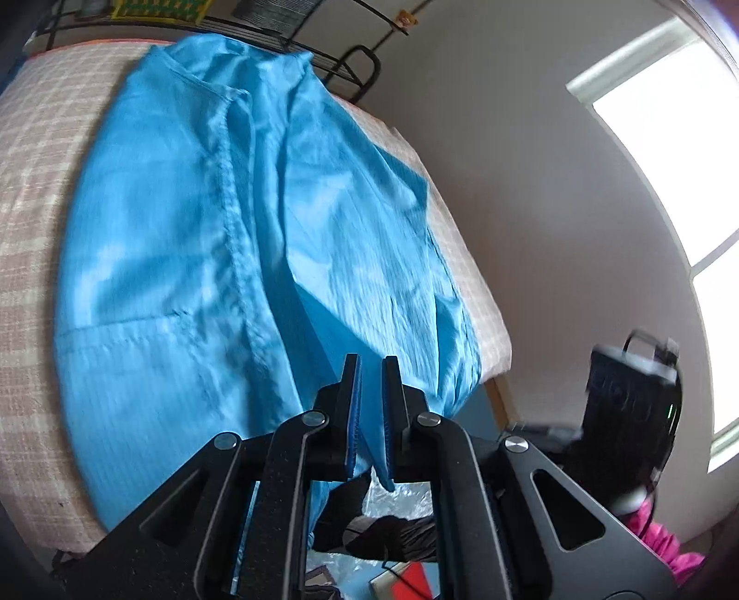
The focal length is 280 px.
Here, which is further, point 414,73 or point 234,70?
point 414,73

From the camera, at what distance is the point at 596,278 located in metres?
0.797

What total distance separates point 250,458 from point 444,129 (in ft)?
4.536

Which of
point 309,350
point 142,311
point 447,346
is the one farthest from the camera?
point 447,346

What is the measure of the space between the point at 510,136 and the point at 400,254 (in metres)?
0.985

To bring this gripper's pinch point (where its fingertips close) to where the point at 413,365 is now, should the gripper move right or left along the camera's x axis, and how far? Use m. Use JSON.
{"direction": "right", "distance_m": 0.043}

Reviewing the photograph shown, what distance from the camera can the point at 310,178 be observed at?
0.296 m

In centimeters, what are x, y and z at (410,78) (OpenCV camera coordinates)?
(21.4, -115.0, 119.1)

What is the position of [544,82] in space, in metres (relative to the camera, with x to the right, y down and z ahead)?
(0.717, -0.872, 0.756)

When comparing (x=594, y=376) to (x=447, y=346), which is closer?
(x=594, y=376)

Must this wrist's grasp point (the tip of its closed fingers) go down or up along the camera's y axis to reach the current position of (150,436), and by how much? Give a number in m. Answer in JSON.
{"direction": "down", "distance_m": 0.046}

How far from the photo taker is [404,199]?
1.375 ft

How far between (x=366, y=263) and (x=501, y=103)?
1141 millimetres

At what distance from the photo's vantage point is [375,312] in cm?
27.5

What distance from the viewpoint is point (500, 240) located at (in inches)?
40.86

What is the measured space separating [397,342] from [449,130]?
1197 mm

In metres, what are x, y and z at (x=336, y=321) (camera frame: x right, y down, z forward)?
(-0.028, 0.023, 0.232)

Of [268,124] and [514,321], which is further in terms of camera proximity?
[514,321]

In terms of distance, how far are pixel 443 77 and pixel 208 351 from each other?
150.0 centimetres

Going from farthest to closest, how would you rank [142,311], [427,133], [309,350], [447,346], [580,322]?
[427,133]
[580,322]
[447,346]
[309,350]
[142,311]

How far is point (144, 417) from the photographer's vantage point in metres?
0.112

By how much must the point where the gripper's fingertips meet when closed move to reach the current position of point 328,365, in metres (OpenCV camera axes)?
(-0.032, 0.021, 0.084)

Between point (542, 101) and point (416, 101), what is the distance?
64.9 centimetres

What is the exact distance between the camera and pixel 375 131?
541 mm

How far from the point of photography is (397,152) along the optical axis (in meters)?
0.559

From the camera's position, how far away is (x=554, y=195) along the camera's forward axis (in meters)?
0.856

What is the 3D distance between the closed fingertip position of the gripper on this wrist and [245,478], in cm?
7.9
